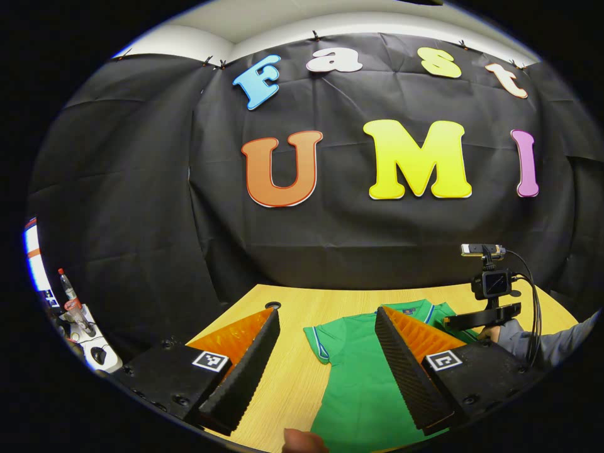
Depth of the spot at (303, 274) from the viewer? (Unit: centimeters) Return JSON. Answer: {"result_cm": 69.3}
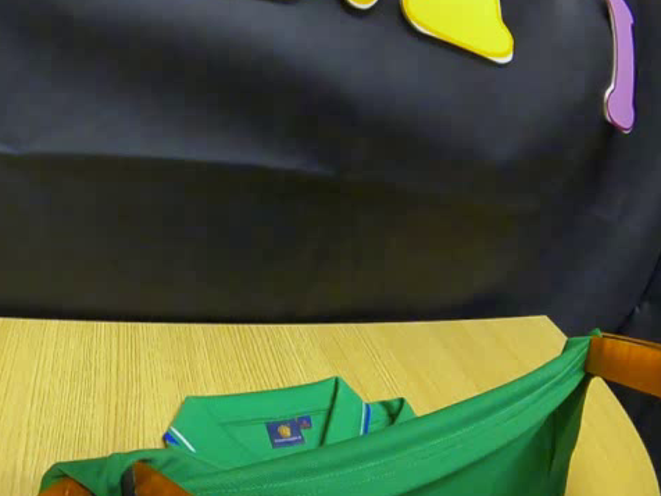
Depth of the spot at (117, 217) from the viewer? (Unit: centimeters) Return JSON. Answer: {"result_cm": 31.7}
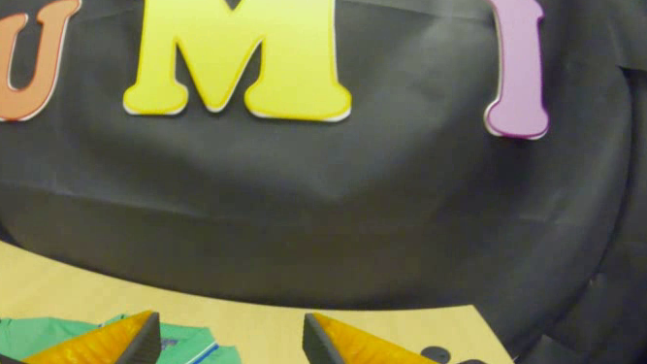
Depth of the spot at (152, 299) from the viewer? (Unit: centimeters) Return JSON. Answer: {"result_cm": 43.1}
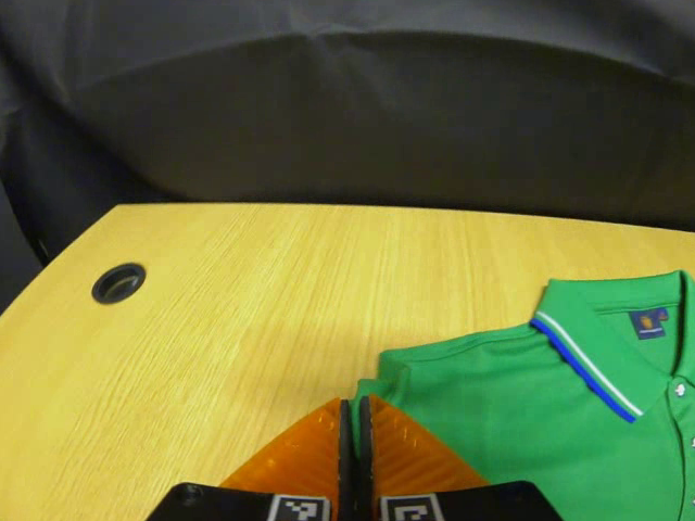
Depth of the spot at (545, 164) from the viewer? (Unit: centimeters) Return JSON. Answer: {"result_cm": 25.2}
